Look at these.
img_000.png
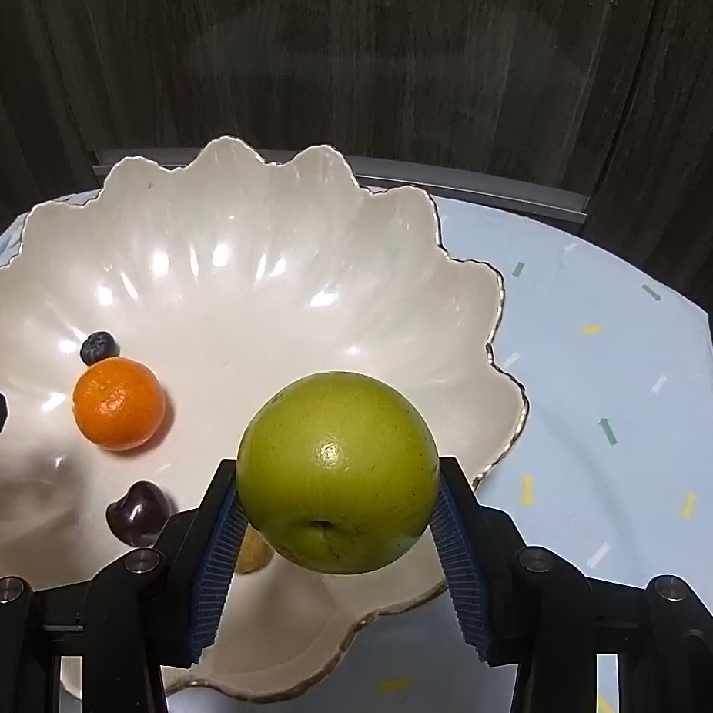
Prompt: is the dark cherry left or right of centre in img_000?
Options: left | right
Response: left

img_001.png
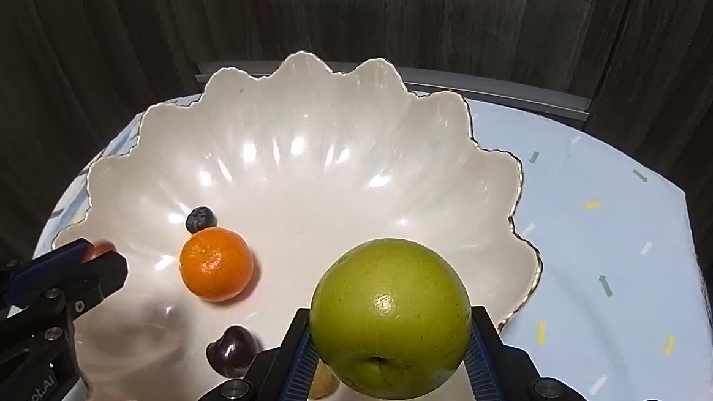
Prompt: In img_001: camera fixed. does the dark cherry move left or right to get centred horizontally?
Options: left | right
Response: right

